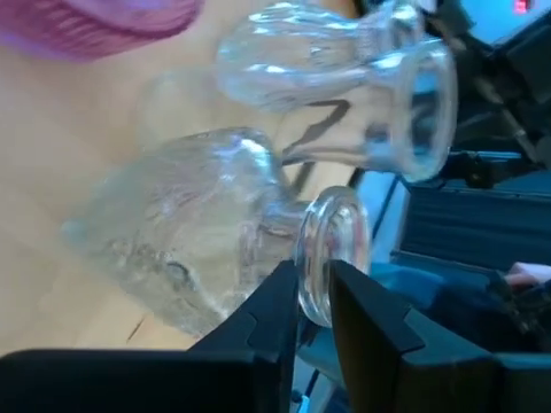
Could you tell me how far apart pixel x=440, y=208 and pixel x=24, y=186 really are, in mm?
3069mm.
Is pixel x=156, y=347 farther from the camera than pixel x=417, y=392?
Yes.
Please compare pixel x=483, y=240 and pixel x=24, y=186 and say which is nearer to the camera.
Pixel x=24, y=186.
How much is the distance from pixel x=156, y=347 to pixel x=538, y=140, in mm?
436mm.
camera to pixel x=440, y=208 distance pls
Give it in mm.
2892mm.
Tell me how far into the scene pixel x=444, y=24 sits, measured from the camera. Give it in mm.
335mm.
